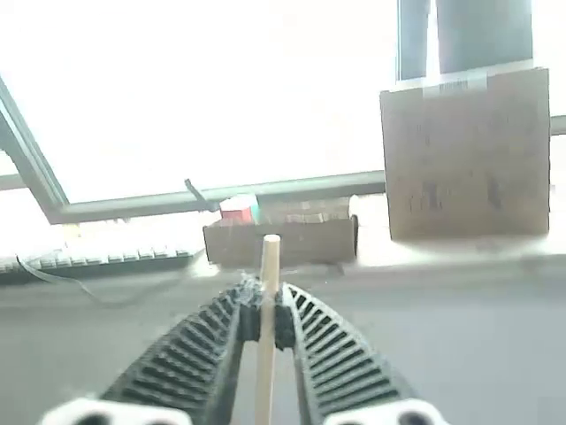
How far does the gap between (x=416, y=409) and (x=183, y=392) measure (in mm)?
46

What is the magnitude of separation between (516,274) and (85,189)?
0.858 metres

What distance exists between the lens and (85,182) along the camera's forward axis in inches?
35.18

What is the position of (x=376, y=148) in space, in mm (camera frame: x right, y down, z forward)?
(165, -128, 792)

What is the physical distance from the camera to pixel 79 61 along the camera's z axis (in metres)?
0.745

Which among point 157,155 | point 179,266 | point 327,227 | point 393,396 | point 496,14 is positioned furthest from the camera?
point 157,155

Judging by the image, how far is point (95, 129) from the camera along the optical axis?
824mm

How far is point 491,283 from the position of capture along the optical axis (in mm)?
450

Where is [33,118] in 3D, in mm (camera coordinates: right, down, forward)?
(-536, -195, 825)

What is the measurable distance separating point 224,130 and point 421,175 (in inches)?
17.57

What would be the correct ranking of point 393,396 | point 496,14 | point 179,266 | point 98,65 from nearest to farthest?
point 393,396
point 179,266
point 496,14
point 98,65

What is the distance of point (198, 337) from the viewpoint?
0.323ft

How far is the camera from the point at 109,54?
2.402 feet

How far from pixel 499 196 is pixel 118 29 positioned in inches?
26.26

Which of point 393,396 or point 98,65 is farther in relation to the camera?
point 98,65

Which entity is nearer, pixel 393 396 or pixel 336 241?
pixel 393 396

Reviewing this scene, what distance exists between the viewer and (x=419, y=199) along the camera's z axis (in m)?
0.490

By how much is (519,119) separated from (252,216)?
333 millimetres

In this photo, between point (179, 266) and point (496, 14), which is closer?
point (179, 266)

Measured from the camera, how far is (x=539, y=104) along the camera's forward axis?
17.25 inches

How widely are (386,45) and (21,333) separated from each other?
0.726m

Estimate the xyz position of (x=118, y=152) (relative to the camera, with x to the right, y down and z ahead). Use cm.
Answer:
(-36.9, -12.7, 84.7)

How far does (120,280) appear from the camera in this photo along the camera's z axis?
49.5 centimetres
